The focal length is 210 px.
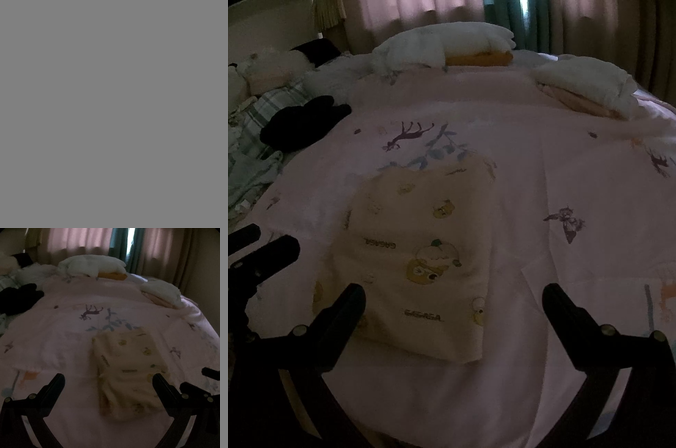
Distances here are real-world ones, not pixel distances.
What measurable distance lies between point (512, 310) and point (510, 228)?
96mm

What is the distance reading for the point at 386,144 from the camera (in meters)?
0.419

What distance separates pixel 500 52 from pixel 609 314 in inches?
31.65

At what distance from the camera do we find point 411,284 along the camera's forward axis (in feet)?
0.605

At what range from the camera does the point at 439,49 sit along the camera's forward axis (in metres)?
0.527

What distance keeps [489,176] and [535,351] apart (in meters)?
0.200

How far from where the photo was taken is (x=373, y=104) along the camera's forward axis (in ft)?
2.058

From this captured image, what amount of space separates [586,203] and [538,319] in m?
0.175

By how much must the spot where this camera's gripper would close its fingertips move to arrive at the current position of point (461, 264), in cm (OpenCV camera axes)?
(0.6, -0.2, 5.9)

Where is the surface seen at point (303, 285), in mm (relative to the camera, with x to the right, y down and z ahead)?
(-196, 81, 222)

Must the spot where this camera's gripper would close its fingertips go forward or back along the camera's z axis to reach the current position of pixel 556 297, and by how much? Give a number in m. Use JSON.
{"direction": "back", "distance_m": 0.043}

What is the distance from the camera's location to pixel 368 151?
1.359 feet

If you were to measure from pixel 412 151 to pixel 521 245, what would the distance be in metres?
0.271

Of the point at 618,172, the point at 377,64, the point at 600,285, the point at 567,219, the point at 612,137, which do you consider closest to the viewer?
the point at 600,285

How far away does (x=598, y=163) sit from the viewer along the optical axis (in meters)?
0.298

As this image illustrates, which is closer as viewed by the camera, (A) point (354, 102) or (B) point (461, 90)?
(B) point (461, 90)

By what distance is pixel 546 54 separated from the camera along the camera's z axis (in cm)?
79.5

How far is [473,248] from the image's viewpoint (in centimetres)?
19.5

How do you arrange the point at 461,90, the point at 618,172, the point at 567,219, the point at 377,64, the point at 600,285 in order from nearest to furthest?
1. the point at 600,285
2. the point at 567,219
3. the point at 618,172
4. the point at 461,90
5. the point at 377,64

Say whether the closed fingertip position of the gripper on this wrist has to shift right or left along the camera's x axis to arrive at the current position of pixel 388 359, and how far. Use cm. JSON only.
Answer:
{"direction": "left", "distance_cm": 6.1}

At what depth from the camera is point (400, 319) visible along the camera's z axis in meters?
0.167

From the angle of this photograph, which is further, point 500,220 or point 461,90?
point 461,90

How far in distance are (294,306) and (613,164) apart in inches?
21.52

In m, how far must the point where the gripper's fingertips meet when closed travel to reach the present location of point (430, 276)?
0.062

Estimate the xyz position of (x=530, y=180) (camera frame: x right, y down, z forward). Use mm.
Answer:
(115, -65, 291)

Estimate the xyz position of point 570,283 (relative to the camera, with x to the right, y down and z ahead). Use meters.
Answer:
(0.121, 0.060, 0.187)

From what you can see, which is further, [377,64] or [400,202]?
[377,64]
